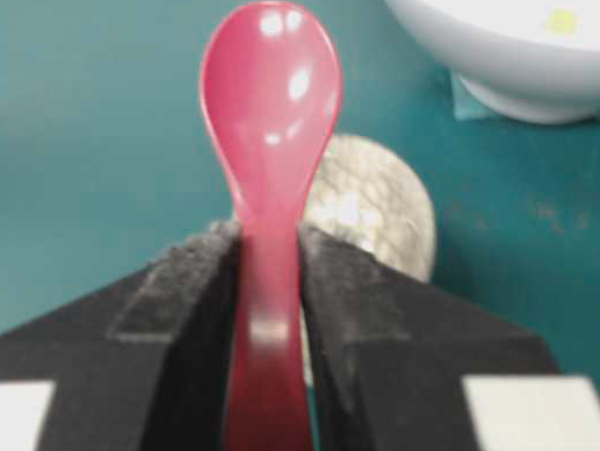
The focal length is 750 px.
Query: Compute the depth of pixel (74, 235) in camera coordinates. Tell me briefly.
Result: 27.4 cm or so.
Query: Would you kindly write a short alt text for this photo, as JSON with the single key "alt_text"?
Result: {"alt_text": "A black gripper holding a pink spoon above a teal surface, with a pale round object and part of a white bowl behind it"}
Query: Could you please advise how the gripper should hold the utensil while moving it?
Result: Firmly by its handle
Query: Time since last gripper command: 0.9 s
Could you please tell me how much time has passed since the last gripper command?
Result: It has been 0.9 s since the last gripper command.
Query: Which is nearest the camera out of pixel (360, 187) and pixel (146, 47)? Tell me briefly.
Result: pixel (360, 187)
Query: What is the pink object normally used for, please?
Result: Scooping, stirring or eating food
